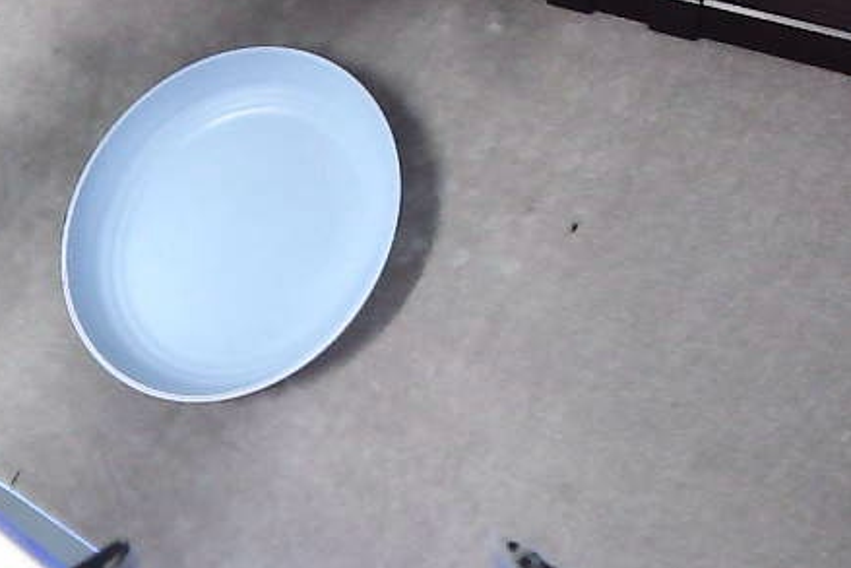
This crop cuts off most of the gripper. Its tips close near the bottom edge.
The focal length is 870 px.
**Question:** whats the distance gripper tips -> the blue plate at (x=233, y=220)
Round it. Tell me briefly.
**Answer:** Around 15 inches to the blue plate.

